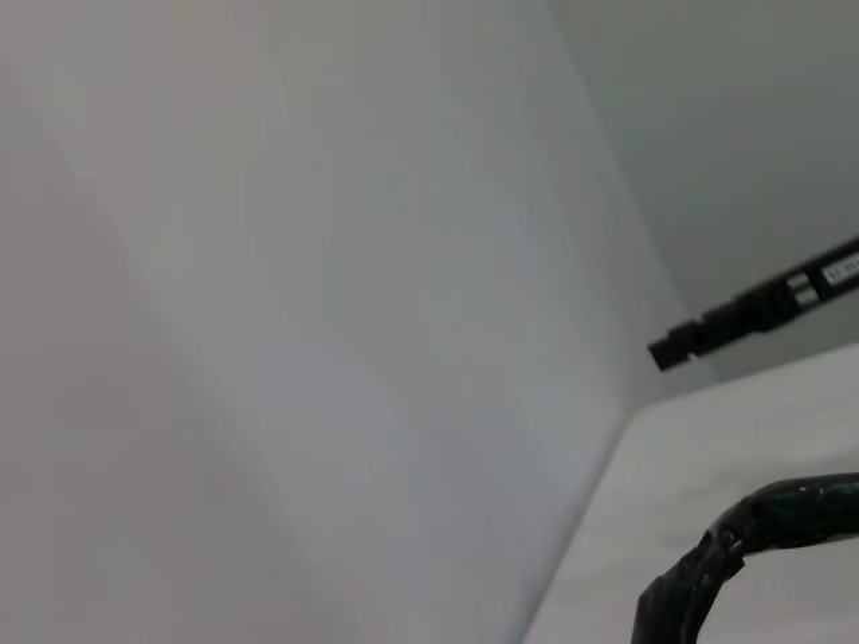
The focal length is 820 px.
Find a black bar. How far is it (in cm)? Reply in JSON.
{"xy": [771, 305], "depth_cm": 49.7}
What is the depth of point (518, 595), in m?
0.57
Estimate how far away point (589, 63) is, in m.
0.90
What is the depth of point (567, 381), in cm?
72.5
